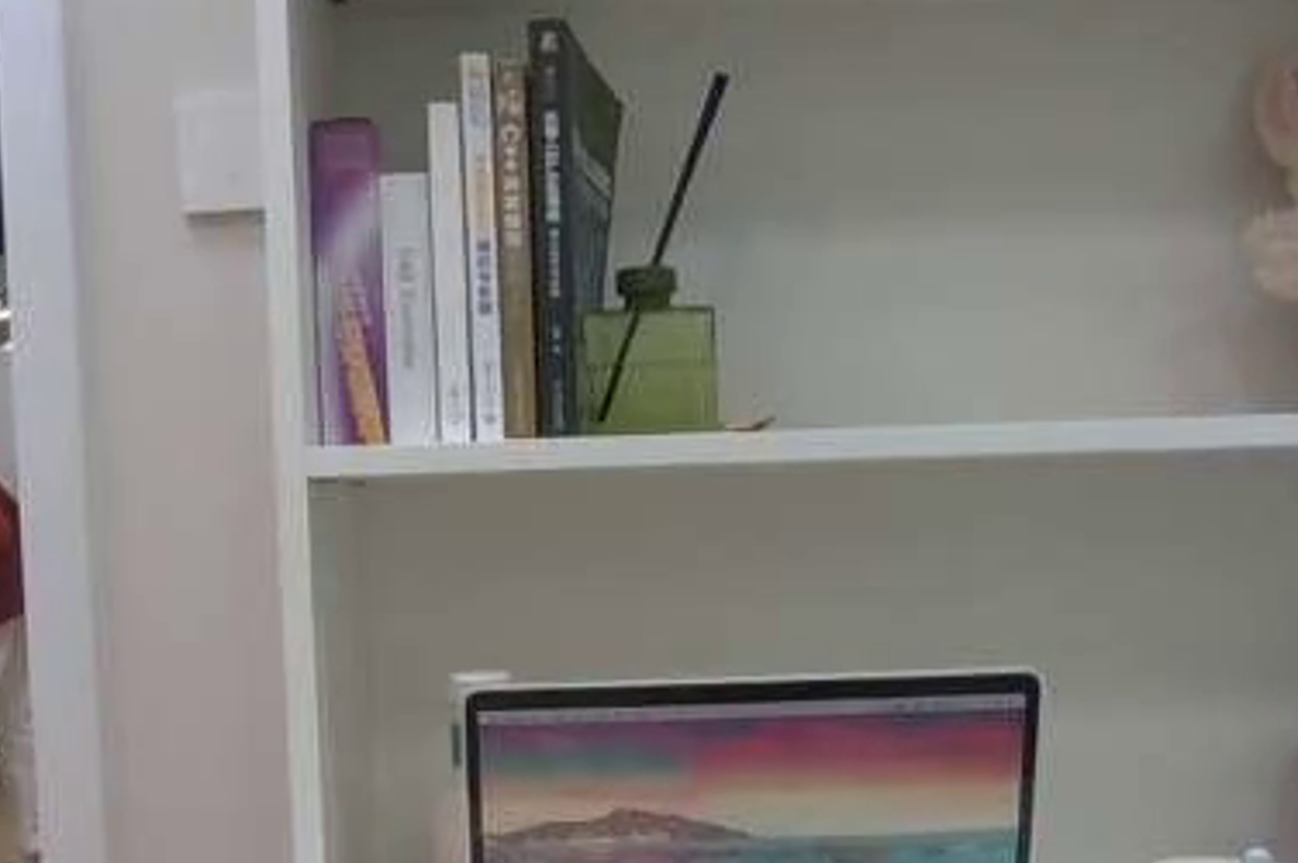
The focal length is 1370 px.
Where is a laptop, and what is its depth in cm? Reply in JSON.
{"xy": [699, 847], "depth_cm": 72.2}
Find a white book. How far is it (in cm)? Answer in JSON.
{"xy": [409, 277], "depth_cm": 84.5}
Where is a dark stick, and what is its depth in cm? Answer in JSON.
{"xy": [705, 122], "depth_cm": 90.7}
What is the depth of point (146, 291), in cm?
103.9
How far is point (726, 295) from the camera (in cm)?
102.2
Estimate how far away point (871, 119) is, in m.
1.008
